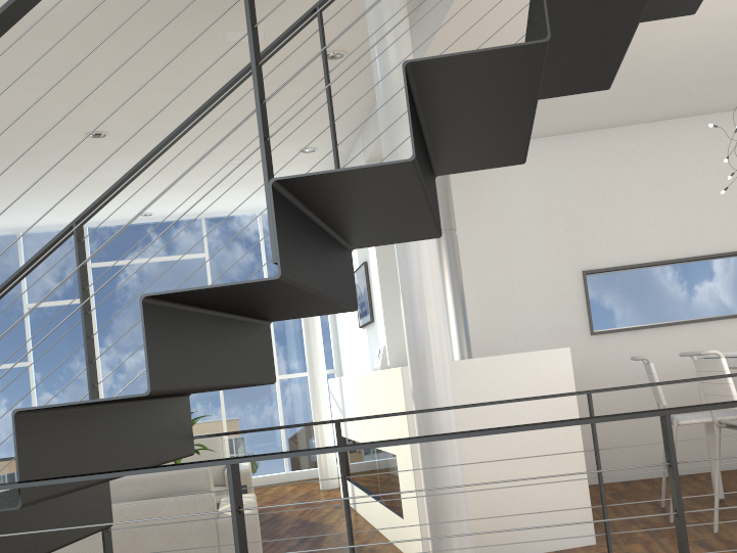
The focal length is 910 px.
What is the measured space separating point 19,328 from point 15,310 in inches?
6.4

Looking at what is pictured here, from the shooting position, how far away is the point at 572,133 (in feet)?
18.8

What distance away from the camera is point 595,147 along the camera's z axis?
225 inches

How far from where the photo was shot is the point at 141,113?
5.07 metres

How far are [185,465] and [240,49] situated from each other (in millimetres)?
3164

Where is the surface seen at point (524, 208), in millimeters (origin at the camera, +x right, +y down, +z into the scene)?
(992, -433, 5735)

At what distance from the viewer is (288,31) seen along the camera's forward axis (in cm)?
247

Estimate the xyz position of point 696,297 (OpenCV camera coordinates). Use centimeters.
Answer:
(206, 13, 563)

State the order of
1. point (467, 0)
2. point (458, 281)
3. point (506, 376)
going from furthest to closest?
point (458, 281) > point (506, 376) > point (467, 0)

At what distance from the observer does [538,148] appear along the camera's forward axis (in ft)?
18.9

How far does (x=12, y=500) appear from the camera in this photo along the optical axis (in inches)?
66.3

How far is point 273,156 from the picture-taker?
6.30m

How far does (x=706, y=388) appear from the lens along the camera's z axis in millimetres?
3694

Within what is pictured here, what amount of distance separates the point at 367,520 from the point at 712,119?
3.25 meters

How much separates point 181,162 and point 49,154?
0.87m

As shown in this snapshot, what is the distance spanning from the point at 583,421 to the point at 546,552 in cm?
258

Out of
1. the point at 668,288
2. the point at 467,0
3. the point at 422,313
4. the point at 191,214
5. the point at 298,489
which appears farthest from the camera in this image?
the point at 191,214

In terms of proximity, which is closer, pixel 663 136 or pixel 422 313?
pixel 422 313

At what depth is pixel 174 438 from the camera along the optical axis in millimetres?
2307

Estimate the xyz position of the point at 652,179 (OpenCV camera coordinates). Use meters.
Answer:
(1.78, -0.61, 5.65)

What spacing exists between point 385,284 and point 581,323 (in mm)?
1254

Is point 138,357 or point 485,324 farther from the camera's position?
point 138,357
